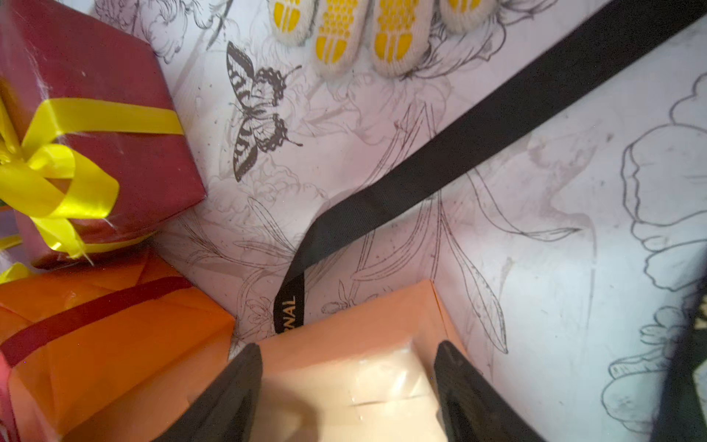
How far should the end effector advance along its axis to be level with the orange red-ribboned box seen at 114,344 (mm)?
45
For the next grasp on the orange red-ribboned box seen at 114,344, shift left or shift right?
left
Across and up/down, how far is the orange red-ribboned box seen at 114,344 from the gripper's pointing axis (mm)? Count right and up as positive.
[-152, -54]
